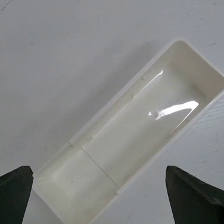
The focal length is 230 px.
The lateral correction needed for the white tray located at (199, 59) is to the right.
Depth-wise, along the approach, the white tray located at (199, 59) lies in front of the fingers by 19.2 centimetres.
